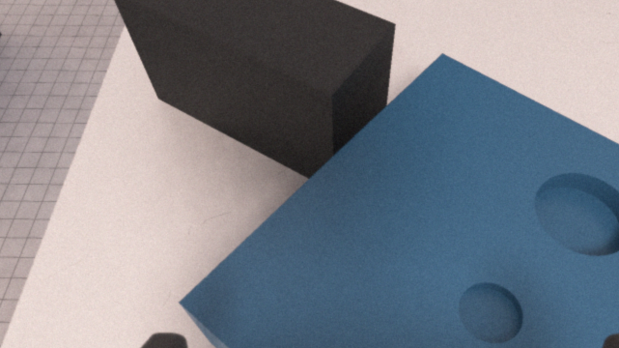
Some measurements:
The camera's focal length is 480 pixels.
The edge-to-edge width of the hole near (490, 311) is 2.0 cm.
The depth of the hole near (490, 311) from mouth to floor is 0.4 cm.
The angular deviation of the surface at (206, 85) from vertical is 0°.
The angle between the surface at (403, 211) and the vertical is 90°.
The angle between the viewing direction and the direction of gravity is 37°.
